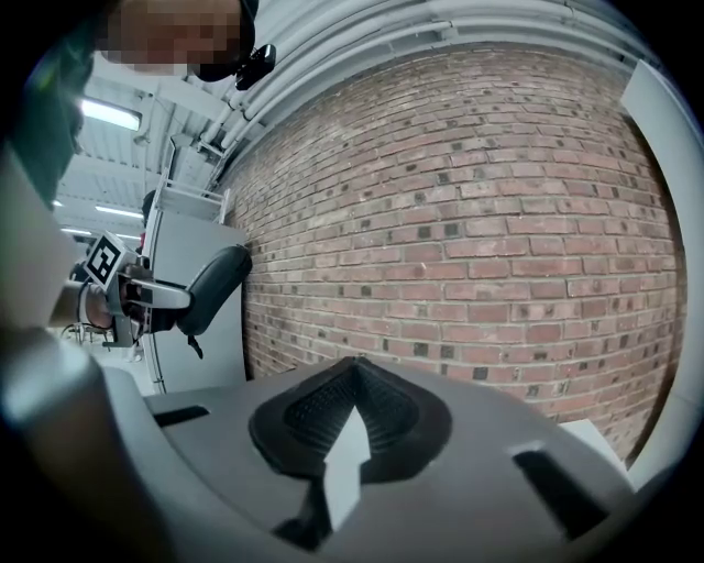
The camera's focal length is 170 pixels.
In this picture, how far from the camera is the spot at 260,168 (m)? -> Approx. 1.06 m.
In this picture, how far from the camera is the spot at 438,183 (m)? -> Approx. 0.45 m.
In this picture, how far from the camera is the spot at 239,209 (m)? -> Approx. 1.18 m.
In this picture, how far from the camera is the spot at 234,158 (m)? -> Approx. 1.53 m.
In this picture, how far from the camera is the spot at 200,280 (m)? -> Approx. 0.19 m.
